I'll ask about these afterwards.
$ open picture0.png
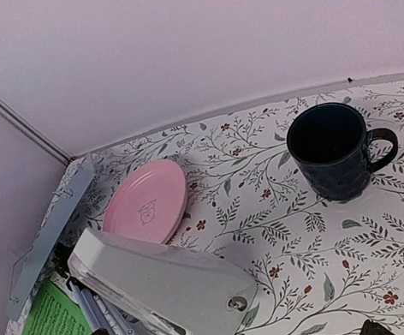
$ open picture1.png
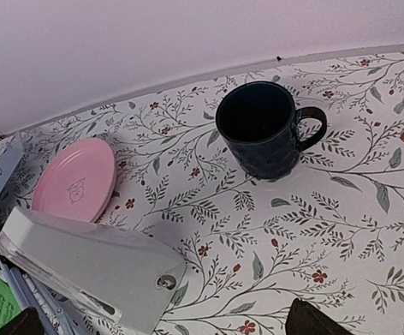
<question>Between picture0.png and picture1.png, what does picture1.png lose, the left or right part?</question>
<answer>left</answer>
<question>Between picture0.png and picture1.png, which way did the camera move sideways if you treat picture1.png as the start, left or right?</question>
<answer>left</answer>
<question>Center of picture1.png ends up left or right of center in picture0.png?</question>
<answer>right</answer>
